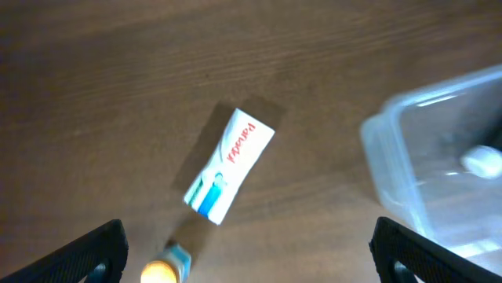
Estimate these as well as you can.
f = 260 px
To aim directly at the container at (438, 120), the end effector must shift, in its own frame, down.
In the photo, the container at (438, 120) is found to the right of the gripper.
